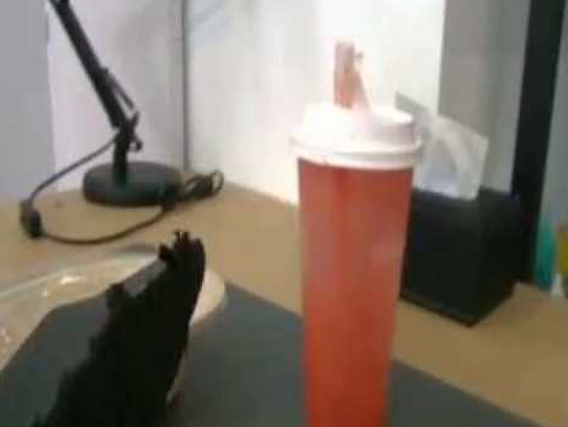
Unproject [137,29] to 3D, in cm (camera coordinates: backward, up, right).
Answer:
(-119.6, 25.5, -26.1)

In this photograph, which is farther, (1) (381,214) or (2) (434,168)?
(2) (434,168)

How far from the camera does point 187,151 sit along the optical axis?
47.44 inches

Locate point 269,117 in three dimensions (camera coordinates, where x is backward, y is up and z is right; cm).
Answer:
(-104.5, 12.1, -2.0)

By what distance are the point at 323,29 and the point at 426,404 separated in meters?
0.548

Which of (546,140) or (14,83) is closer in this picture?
(546,140)

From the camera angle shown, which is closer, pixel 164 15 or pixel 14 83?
pixel 164 15

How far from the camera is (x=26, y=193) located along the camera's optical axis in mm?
1420

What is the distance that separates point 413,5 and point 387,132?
0.493 meters

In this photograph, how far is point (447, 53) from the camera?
812 millimetres

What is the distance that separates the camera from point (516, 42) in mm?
927

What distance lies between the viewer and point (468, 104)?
0.868 metres

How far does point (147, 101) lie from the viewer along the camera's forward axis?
1210mm

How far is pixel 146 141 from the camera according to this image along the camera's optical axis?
122.6 cm

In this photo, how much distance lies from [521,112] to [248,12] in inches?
18.64

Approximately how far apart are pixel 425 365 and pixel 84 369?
0.518 meters

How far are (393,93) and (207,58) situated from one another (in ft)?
1.335

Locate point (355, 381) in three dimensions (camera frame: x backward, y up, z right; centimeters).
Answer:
(-40.8, -8.7, 5.0)

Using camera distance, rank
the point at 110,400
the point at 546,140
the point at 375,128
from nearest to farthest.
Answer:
the point at 110,400 < the point at 375,128 < the point at 546,140

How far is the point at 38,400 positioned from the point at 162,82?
3.680ft

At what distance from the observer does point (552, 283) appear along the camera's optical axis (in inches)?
37.01

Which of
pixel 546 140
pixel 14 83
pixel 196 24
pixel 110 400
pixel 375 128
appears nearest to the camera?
pixel 110 400

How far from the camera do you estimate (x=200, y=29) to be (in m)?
1.137
